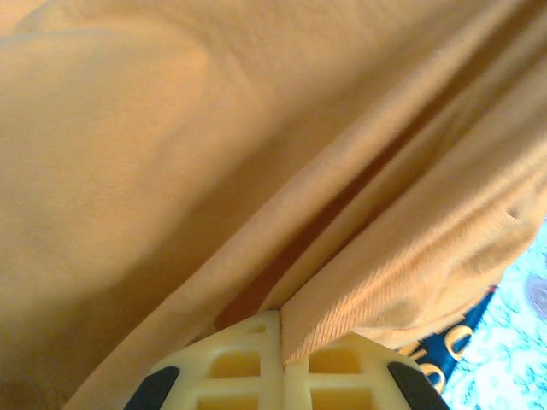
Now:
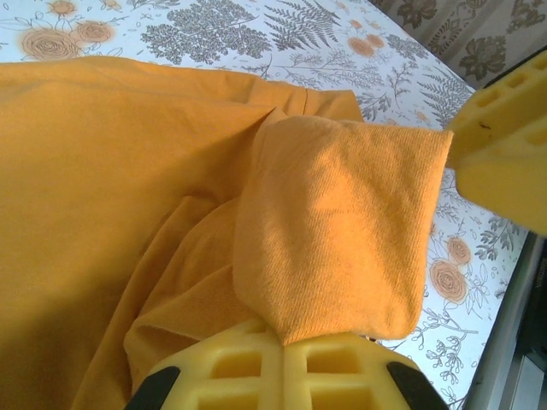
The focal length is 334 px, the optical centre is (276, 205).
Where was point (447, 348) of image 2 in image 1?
[537, 376]
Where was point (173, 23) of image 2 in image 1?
out of view
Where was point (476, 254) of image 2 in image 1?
out of view
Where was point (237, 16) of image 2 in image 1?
out of view
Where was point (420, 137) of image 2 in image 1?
moved
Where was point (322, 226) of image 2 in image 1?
moved
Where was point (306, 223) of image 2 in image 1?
moved
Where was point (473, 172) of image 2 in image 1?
moved
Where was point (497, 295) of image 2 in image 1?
out of view
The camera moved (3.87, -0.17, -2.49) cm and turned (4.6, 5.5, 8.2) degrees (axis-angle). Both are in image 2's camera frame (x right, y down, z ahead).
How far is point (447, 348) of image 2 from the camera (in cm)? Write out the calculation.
Match in image 1: (537, 376)
Lens distortion: small
Without the rotation = (537, 376) rotated by (-4.6, -5.5, -8.2) degrees = (520, 361)
Parallax in x = 520 - 447 = 73 px
Pixels from centre = 520 - 276 = 244 px
Depth = (focal length * move right - pixels from centre * move ahead) / parallax = (334 * 3.87 - 244 * (-2.49)) / 73 = (1292.58 - (-607.56)) / 73 = 1900.14 / 73 = 26.0 cm
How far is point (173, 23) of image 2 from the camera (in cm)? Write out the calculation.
Match in image 1: out of view, so can't triangulate
Depth by eye: about 34.9 cm
